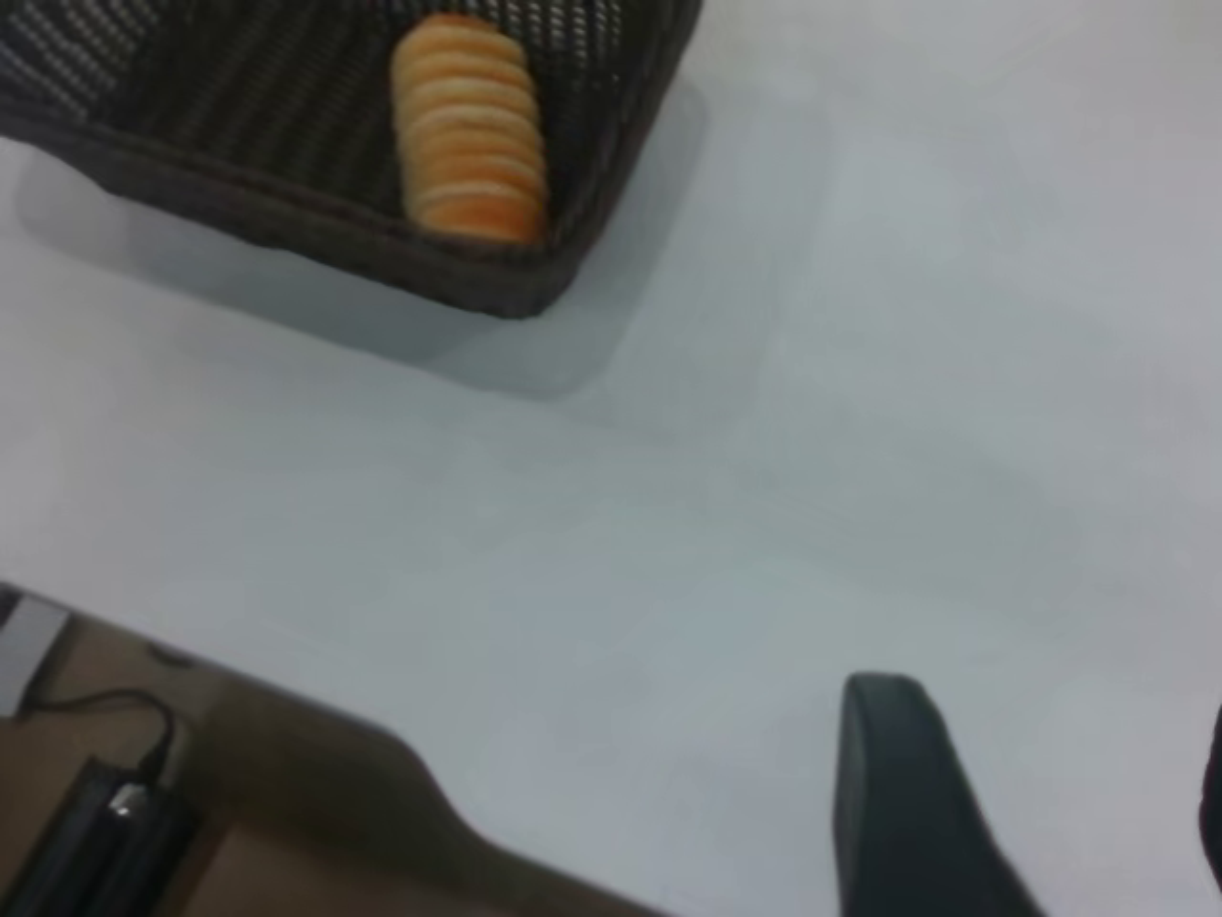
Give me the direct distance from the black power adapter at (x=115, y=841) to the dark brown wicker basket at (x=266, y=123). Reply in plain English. Measured point to point, the black power adapter at (x=115, y=841) and the dark brown wicker basket at (x=266, y=123) are 91.9 cm apart.
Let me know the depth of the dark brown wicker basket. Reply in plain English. The distance between the lens and the dark brown wicker basket is 56.8 cm.
